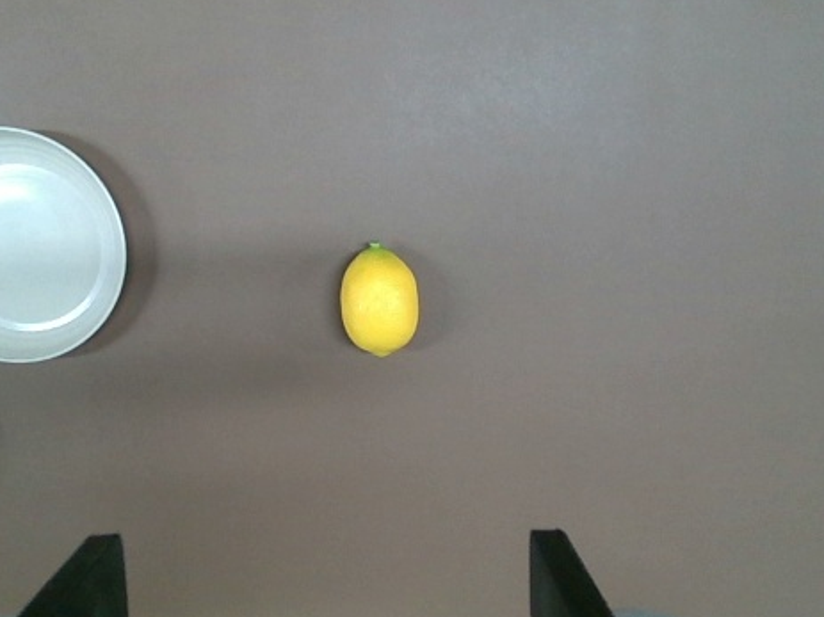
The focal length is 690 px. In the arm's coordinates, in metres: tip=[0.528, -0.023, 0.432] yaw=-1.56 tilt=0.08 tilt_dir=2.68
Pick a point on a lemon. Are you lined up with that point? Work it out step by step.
Lemon: pixel (379, 287)
Spot straight below the gripper: (372, 277)
Gap right in the image ≈ 0.006 m
Gap up in the image ≈ -0.007 m
Image right, in the arm's axes = (cos(yaw), sin(yaw)) = (cos(-1.56), sin(-1.56)) = (0.011, -1.000)
Image up, in the arm's axes = (-sin(yaw), cos(yaw)) = (1.000, 0.011)
Move = gap right × image right + gap up × image up = 0.006 × (0.011, -1.000) + (-0.007) × (1.000, 0.011) = (-0.007, -0.006) m
Goal = tip + move = (0.528, -0.023) + (-0.007, -0.006) = (0.521, -0.029) m
Distance to move = √((-0.007)² + (-0.006)²) = 0.009 m
Lined up (within 0.02 m)? 0.009 < 0.02, so yes
